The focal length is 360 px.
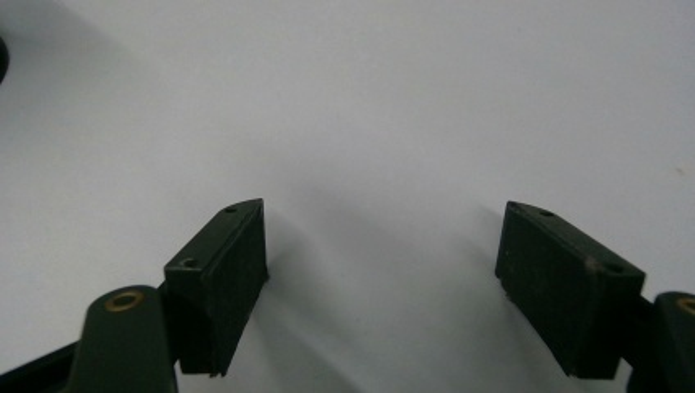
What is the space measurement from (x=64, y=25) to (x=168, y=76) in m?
0.065

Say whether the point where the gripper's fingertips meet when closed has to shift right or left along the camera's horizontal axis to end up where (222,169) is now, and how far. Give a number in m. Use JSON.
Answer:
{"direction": "left", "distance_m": 0.052}

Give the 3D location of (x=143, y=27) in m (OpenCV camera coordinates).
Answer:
(-0.094, -0.078, 0.163)

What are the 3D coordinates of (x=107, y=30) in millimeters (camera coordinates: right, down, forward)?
(-110, -76, 162)

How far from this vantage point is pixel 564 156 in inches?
4.97

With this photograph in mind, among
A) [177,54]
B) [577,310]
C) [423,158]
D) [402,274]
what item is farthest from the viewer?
[177,54]

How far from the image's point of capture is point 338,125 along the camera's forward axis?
13.3 centimetres

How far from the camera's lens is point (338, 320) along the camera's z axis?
9.9 cm

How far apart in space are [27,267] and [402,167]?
0.121 m

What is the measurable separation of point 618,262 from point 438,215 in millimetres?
57

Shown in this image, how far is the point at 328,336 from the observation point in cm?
9.7

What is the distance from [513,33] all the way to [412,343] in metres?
0.143

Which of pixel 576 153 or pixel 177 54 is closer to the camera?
pixel 576 153

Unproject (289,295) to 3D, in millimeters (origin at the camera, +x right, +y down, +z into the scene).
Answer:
(-17, 29, 102)

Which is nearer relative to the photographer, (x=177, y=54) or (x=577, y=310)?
(x=577, y=310)

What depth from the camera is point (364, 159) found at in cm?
12.6

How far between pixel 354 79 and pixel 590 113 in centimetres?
9.3

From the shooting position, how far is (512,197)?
0.388ft

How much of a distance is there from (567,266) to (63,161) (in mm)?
156

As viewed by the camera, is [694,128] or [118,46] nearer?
[694,128]

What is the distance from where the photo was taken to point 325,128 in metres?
0.133

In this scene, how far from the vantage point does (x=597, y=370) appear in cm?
6.2

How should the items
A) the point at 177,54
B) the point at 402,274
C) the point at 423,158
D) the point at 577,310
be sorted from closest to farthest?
the point at 577,310 < the point at 402,274 < the point at 423,158 < the point at 177,54

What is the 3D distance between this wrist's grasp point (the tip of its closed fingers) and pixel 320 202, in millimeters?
19

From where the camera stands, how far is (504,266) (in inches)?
3.91

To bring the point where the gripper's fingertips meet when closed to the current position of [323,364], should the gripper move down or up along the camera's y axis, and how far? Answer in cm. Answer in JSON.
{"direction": "down", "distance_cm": 3.8}

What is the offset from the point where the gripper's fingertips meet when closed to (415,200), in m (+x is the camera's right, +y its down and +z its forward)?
(0.014, -0.005, 0.005)
